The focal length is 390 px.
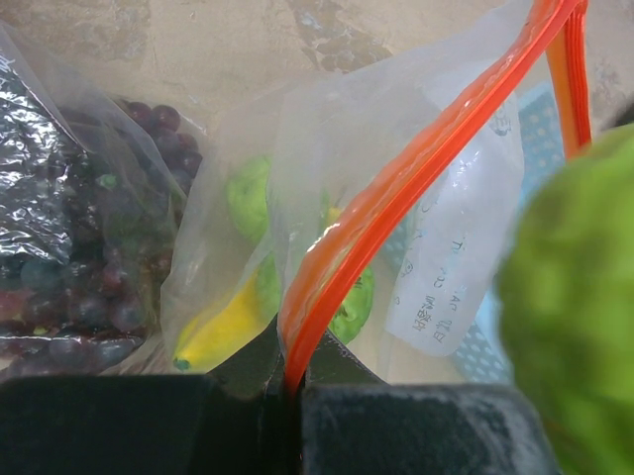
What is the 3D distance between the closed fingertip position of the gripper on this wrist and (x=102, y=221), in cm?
10.6

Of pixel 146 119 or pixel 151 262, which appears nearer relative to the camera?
pixel 151 262

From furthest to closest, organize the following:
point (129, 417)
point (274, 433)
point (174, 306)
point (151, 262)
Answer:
point (174, 306), point (151, 262), point (274, 433), point (129, 417)

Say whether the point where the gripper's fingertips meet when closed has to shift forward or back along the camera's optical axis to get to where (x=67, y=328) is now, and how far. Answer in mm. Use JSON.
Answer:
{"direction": "forward", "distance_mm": 28}

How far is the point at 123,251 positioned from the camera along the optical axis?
19.1 cm

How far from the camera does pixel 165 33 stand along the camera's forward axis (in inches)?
12.10

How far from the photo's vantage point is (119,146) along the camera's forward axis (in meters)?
0.191

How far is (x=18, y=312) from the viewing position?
16.4 cm

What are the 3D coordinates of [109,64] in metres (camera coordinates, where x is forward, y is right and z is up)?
(0.289, -0.161, 0.133)

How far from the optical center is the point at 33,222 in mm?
161

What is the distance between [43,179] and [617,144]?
0.203 meters

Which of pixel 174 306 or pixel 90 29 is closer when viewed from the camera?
pixel 174 306

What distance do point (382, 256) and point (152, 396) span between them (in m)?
0.328

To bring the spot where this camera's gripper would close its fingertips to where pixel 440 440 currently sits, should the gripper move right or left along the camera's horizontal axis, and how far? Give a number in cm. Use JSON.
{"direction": "right", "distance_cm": 1.8}

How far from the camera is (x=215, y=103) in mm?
315

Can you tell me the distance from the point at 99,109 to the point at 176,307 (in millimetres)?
122

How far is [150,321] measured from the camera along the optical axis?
208mm

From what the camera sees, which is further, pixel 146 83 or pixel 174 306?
pixel 146 83

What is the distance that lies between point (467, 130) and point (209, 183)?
0.768 ft

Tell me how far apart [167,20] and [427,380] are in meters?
0.384

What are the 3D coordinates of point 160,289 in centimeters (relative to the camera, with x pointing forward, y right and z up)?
(22.4, -9.4, -2.8)

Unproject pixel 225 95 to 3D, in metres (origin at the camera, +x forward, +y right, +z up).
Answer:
(0.319, -0.080, 0.121)

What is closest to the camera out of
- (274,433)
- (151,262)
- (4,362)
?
(274,433)

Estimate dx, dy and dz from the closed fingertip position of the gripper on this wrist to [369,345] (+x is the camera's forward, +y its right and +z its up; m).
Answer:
(0.191, 0.050, -0.068)

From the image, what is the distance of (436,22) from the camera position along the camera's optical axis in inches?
16.40

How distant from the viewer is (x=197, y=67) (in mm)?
313
